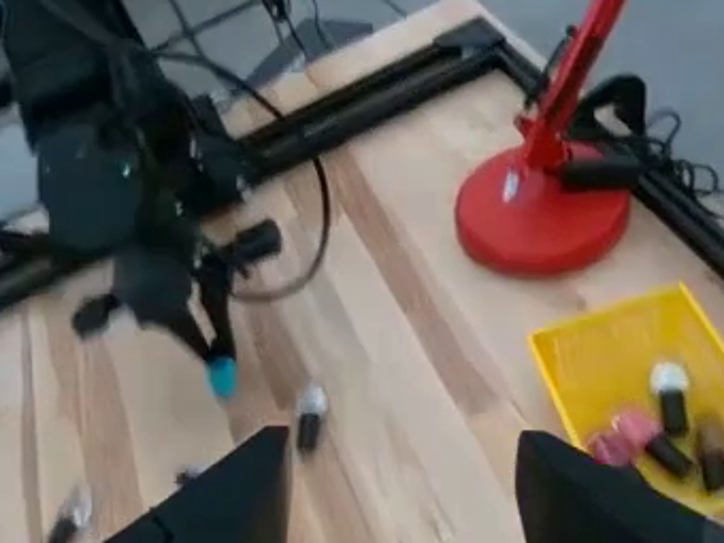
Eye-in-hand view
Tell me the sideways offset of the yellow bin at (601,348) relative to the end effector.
right: 6.9 in
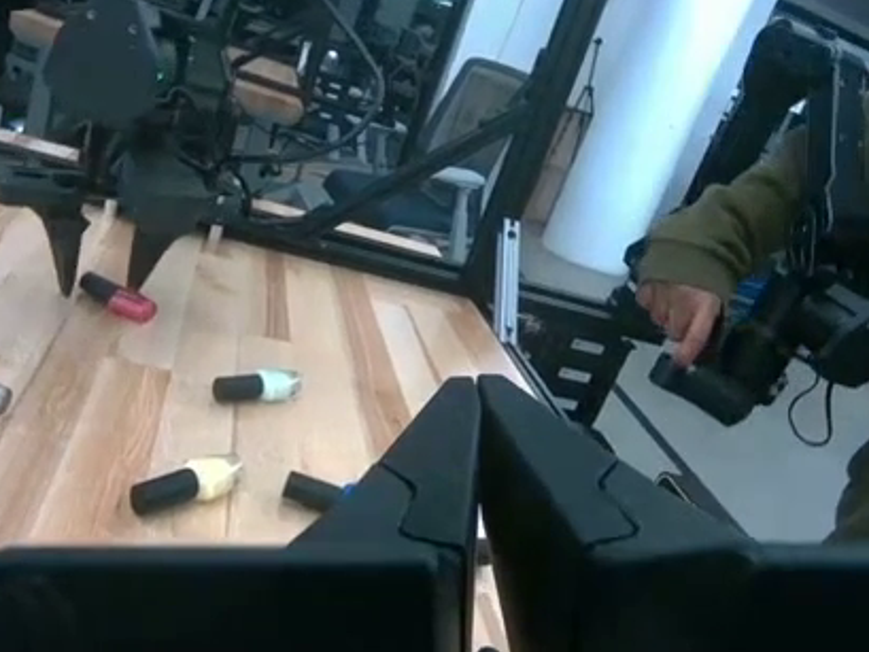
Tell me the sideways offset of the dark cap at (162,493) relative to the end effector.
left: 5.6 in
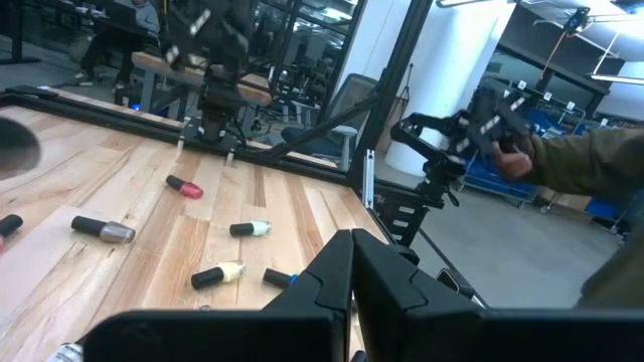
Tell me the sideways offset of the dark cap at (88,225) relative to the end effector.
left: 10.9 in
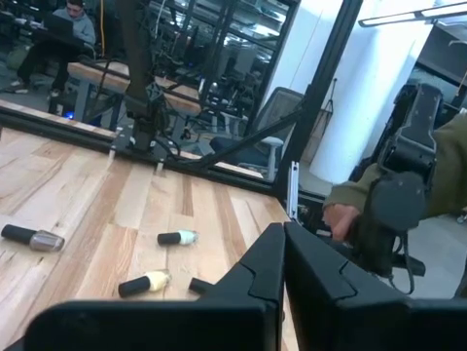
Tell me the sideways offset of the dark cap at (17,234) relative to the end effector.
left: 11.3 in
